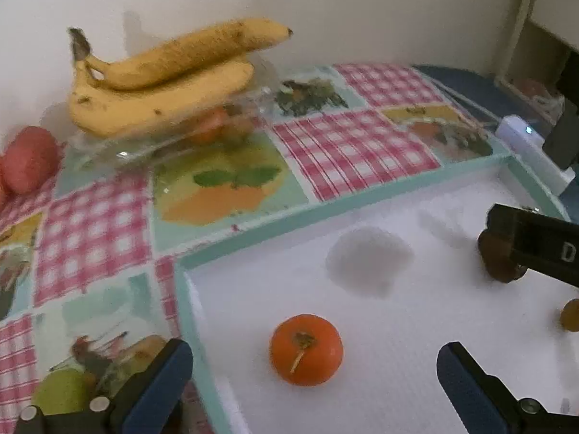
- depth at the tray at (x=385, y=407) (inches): 5.6
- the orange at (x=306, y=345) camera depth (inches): 5.0
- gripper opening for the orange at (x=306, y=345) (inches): 1.4
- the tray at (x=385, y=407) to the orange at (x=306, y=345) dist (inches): 2.5
